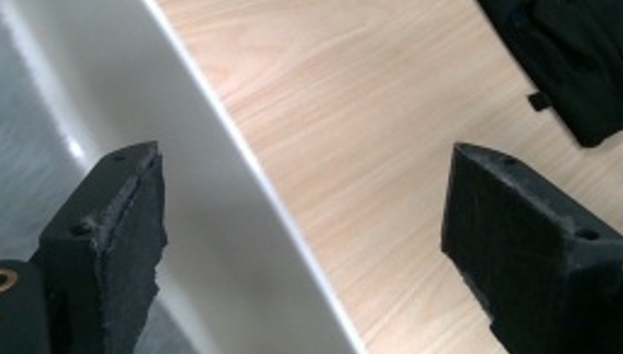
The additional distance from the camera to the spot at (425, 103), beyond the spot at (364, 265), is 6.7 centimetres.
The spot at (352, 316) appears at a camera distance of 26.5 centimetres.
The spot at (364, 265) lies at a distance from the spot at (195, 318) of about 9.8 centimetres.
